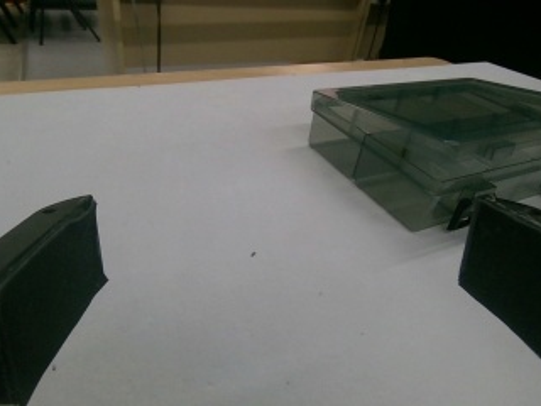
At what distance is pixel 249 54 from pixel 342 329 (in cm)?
172.0

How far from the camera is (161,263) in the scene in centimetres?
19.8

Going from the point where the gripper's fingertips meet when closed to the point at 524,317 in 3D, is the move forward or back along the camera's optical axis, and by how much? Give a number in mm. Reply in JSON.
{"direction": "back", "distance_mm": 30}

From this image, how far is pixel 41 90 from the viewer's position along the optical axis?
39.7 centimetres

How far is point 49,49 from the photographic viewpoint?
8.222ft

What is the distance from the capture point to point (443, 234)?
251mm

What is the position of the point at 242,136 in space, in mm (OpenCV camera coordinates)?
(-26, -60, 329)

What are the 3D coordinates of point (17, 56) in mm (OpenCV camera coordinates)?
(-1702, -987, 2326)

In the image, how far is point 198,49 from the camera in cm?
159.0

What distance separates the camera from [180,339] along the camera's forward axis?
16.4 cm

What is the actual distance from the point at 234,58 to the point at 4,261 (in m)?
1.779

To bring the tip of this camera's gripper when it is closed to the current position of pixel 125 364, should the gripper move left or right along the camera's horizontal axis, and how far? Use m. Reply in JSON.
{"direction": "left", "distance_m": 0.062}

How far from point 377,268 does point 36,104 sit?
33.3cm

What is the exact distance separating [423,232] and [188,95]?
26.9cm

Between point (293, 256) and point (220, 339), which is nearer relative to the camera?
point (220, 339)

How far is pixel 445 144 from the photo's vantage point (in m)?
0.230

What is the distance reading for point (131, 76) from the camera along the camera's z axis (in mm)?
471

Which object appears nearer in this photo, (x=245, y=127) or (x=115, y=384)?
(x=115, y=384)

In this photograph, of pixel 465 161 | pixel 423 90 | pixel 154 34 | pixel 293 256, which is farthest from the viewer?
pixel 154 34

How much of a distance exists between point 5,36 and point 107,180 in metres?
3.331

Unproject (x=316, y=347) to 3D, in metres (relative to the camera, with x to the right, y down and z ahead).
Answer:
(0.021, 0.067, 0.171)

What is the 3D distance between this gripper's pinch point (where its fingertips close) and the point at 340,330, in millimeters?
96

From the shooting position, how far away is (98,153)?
10.98 inches

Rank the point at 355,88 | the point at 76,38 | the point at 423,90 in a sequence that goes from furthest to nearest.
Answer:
1. the point at 76,38
2. the point at 423,90
3. the point at 355,88

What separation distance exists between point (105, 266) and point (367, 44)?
202.4cm

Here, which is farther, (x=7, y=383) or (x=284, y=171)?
(x=284, y=171)

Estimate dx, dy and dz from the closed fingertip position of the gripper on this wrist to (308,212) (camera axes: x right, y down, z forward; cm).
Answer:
(2.4, 0.4, 14.0)
